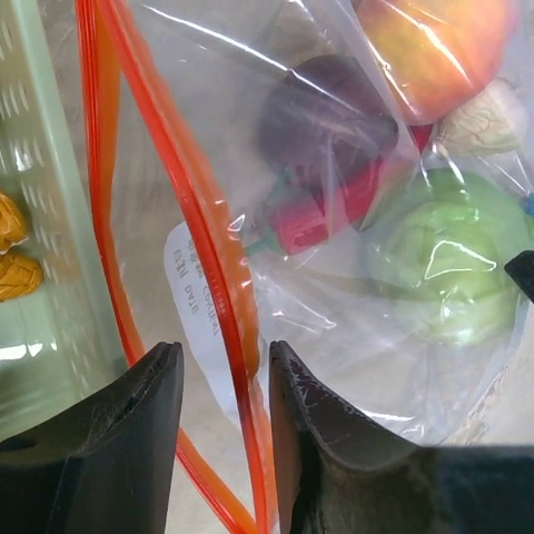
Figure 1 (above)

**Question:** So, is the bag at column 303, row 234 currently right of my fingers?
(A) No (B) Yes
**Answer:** (B) Yes

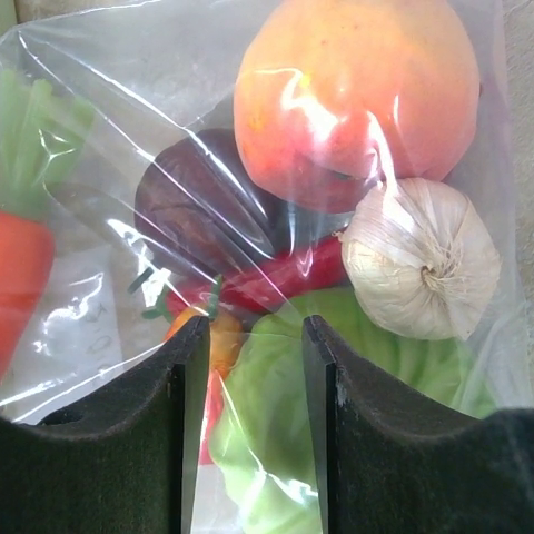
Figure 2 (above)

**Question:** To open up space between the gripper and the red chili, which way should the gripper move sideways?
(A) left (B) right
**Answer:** (A) left

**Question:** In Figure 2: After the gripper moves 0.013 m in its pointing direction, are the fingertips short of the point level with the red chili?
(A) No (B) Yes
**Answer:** (B) Yes

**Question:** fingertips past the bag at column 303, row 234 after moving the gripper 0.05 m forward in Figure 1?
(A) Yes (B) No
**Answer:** (B) No

